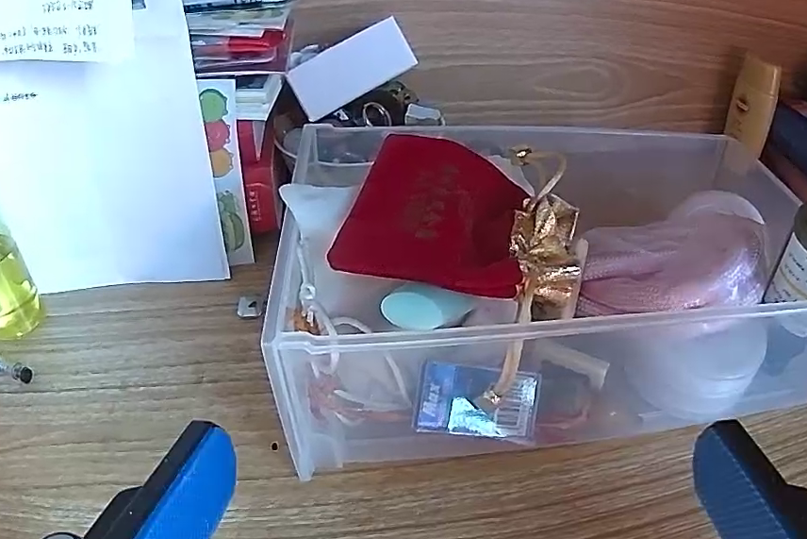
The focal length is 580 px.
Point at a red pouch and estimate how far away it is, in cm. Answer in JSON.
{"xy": [430, 214], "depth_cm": 20.2}
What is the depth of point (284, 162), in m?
0.34
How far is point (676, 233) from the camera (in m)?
0.27
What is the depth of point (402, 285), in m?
0.19
